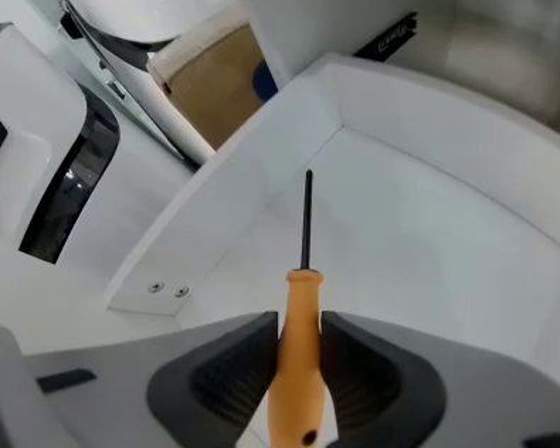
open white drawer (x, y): (481, 251)
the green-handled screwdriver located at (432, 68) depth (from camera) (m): Green-handled screwdriver not found.
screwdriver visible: True.
